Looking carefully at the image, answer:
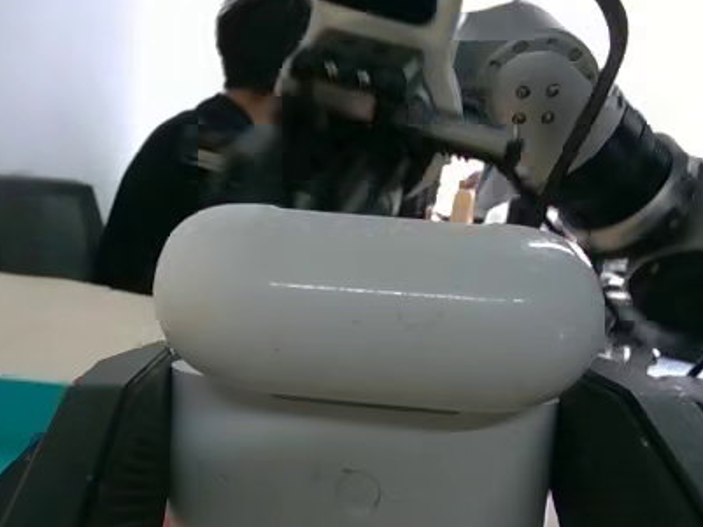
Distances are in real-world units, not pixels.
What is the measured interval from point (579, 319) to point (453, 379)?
0.61 inches

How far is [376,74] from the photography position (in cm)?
22.2

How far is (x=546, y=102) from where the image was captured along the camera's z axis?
12.42 inches

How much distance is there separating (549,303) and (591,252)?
31.4 centimetres

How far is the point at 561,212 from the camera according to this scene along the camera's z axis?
0.358 meters

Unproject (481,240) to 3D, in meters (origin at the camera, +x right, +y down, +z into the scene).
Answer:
(0.015, -0.003, 0.082)

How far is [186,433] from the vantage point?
83mm

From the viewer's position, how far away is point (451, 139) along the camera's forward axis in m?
0.231

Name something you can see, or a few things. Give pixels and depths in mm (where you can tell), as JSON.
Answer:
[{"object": "person", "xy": [198, 165]}, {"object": "case", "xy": [363, 410], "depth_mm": 81}]

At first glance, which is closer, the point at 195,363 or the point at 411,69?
the point at 195,363

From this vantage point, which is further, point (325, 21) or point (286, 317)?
point (325, 21)

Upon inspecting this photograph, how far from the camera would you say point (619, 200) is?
13.59 inches

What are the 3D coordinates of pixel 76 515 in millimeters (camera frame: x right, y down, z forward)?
(-25, 23, 59)

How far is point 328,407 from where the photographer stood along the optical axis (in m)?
0.081

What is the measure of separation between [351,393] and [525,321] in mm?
21

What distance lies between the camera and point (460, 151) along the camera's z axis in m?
0.234

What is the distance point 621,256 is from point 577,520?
0.309 meters
